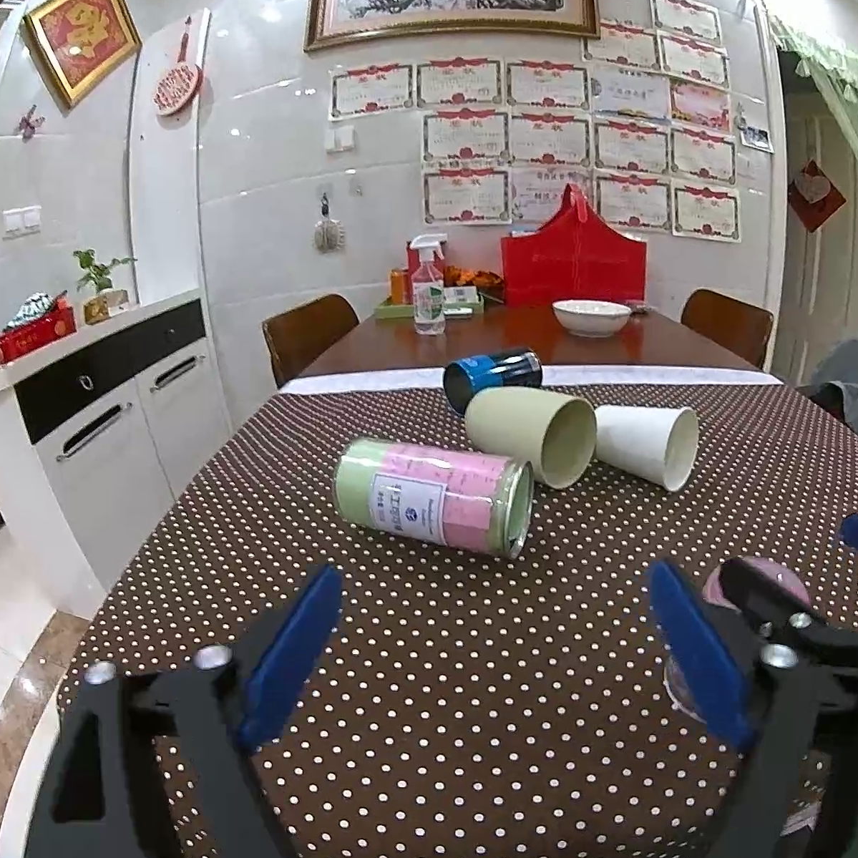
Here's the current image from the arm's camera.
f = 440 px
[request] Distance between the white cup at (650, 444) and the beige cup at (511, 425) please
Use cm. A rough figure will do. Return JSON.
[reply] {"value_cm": 12}
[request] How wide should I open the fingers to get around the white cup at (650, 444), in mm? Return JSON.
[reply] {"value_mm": 62}
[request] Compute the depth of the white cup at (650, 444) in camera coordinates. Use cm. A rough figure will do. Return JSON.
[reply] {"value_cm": 35}
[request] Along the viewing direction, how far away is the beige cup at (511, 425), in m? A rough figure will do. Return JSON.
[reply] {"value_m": 0.37}
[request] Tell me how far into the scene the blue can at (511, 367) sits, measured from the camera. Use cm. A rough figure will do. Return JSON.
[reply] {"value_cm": 52}
